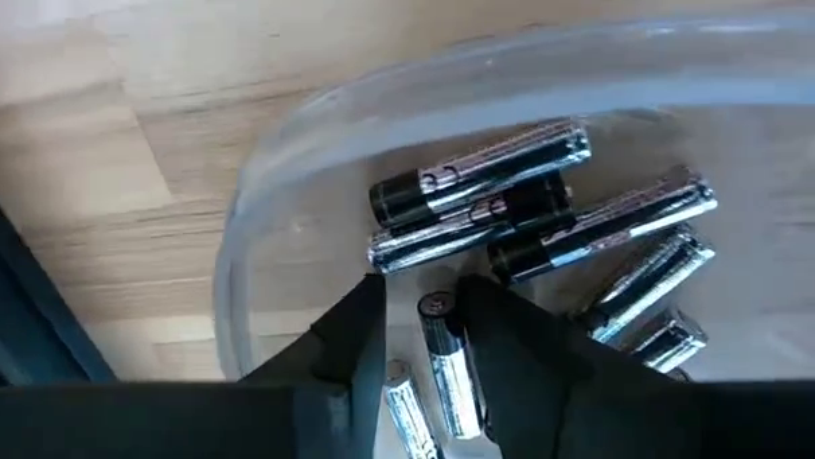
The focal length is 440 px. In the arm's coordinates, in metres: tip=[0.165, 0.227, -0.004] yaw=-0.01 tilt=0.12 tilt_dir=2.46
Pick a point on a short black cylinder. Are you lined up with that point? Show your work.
Short black cylinder: at (436, 304)
Spot straight below the gripper: (431, 295)
Error right in the picture ≈ 0.001 m
Error up in the picture ≈ 0.001 m
Picture right, in the arm's axes = (cos(yaw), sin(yaw)) = (cos(-0.01), sin(-0.01)) = (1.000, -0.010)
Picture up, in the arm's axes = (-sin(yaw), cos(yaw)) = (0.010, 1.000)
Move = error right × picture right + error up × picture up = 0.001 × (1.000, -0.010) + 0.001 × (0.010, 1.000) = (0.001, 0.001) m
Goal = tip + move = (0.165, 0.227) + (0.001, 0.001) = (0.166, 0.228) m
Length of the move = √(0.001² + 0.001²) = 0.001 m
Lined up (within 0.02 m)? 0.001 < 0.02, so yes
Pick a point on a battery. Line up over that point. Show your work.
Battery: at (546, 147)
Spot straight below the gripper: (431, 295)
Error right in the picture ≈ 0.021 m
Error up in the picture ≈ 0.038 m
Picture right, in the arm's axes = (cos(yaw), sin(yaw)) = (cos(-0.01), sin(-0.01)) = (1.000, -0.010)
Picture up, in the arm's axes = (-sin(yaw), cos(yaw)) = (0.010, 1.000)
Move = error right × picture right + error up × picture up = 0.021 × (1.000, -0.010) + 0.038 × (0.010, 1.000) = (0.021, 0.038) m
Goal = tip + move = (0.165, 0.227) + (0.021, 0.038) = (0.186, 0.265) m
Length of the move = √(0.021² + 0.038²) = 0.043 m
Lined up to begin with (within 0.02 m)? 0.043 ≥ 0.02, so no
